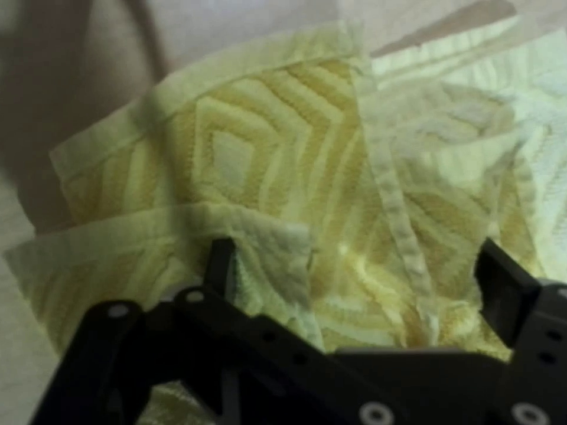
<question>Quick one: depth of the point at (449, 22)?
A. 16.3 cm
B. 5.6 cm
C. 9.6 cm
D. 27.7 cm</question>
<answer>A</answer>
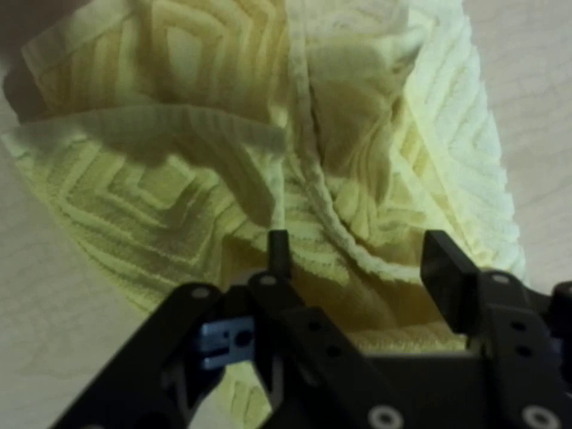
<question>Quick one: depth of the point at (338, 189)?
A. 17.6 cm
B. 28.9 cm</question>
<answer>A</answer>
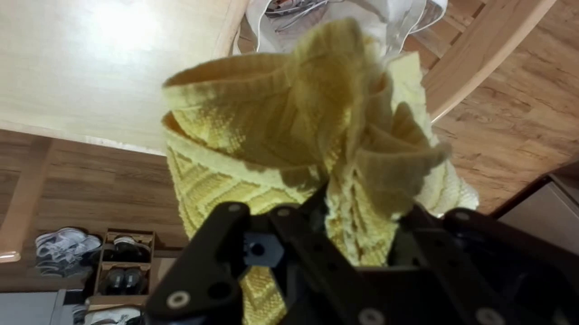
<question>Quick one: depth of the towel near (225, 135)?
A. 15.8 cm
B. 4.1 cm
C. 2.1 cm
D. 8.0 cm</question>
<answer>A</answer>
